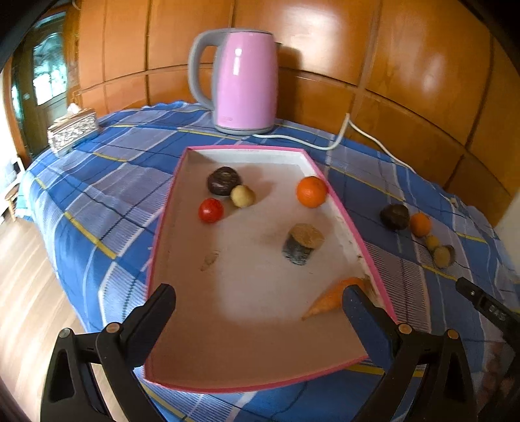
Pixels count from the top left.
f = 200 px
The cherry tomato near (x=212, y=208) measures 2.6 cm across.
A straight line from the pink-rimmed tray near (x=235, y=331) to the dark round fruit near (x=224, y=178) would be 17.2 cm long.
Between the cherry tomato near (x=212, y=208) and the carrot near (x=329, y=301), the greater distance from the camera belongs to the cherry tomato.
The distance from the camera to the pink-rimmed tray near (x=235, y=331) comes out to 13.8 cm.
